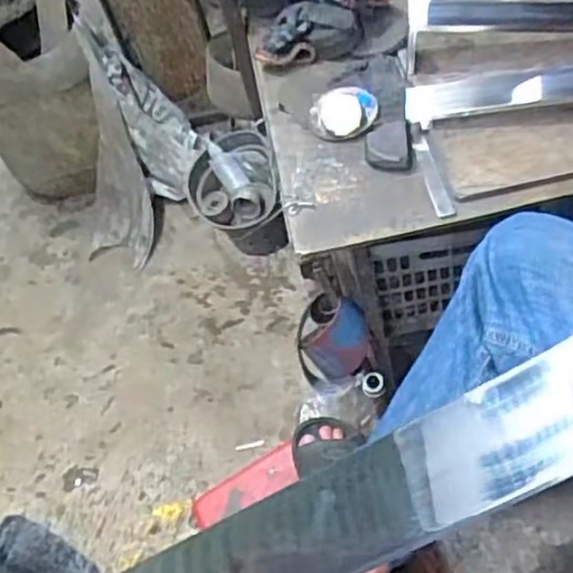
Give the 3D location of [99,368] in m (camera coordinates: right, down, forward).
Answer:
(-0.364, 0.159, 1.500)

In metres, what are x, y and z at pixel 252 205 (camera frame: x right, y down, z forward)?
(-0.037, -0.094, 0.832)

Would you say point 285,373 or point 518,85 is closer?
point 518,85

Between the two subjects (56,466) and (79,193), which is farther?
(79,193)

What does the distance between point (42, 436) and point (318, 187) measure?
2.940 ft

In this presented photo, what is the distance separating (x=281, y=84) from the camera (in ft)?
2.98

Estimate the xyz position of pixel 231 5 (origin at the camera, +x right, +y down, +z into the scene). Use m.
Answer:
(-0.072, -0.380, 0.962)

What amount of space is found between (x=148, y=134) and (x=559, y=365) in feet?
4.56

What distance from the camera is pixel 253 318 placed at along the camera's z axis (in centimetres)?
149.3

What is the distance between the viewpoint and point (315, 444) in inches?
38.53

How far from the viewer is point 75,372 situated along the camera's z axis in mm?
1505

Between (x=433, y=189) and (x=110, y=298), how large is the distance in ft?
3.29

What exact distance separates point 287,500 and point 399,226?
45.8 cm

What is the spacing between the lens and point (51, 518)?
135.1cm

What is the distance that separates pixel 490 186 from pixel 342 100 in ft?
0.71

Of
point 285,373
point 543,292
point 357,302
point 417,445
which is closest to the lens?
point 417,445

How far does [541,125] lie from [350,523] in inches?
23.88

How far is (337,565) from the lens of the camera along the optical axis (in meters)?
0.32

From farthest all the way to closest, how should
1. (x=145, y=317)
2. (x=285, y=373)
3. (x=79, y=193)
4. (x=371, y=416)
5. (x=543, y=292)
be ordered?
(x=79, y=193)
(x=145, y=317)
(x=285, y=373)
(x=371, y=416)
(x=543, y=292)

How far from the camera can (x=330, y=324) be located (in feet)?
3.22

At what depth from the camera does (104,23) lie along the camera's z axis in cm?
170.6

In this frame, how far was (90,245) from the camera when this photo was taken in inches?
66.62

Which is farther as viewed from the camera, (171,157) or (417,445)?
(171,157)
